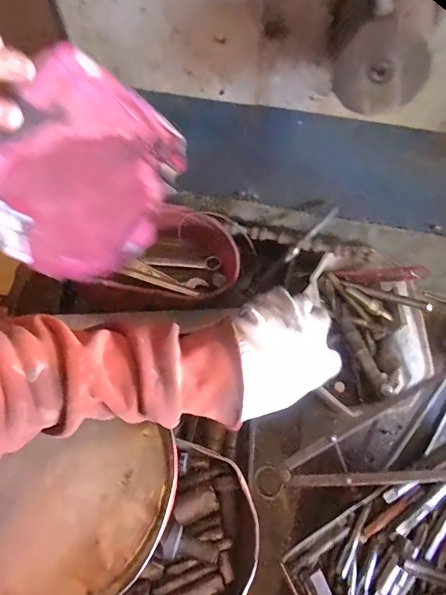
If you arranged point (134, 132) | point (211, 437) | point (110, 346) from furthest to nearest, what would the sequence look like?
point (211, 437)
point (134, 132)
point (110, 346)

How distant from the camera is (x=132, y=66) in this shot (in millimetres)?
312

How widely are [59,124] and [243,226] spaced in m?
0.22

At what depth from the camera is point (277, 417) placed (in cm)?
40.9

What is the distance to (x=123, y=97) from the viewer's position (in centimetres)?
30.6

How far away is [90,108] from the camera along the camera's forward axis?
291mm

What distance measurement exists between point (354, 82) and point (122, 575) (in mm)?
370

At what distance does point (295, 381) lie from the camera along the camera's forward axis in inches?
12.63

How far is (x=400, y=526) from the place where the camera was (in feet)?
0.98

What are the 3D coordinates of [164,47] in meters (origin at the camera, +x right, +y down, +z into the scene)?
(-0.046, -0.197, 0.296)

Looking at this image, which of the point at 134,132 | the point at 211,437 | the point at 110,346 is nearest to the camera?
the point at 110,346

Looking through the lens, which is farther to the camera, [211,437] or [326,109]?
[211,437]

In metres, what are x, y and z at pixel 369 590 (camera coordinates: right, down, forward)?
(0.110, 0.220, 0.283)

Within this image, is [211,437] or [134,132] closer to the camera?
[134,132]

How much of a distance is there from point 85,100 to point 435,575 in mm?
451

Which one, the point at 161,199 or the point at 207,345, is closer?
the point at 207,345

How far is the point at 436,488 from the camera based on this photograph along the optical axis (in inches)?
11.99

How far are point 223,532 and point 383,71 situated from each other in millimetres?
351

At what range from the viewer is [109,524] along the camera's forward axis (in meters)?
0.29

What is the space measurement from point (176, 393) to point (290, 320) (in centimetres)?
11.5

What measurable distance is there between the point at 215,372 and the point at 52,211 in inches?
7.47

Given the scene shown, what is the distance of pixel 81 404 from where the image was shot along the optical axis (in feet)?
0.86

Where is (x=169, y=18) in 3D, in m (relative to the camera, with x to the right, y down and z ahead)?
(-0.039, -0.205, 0.277)
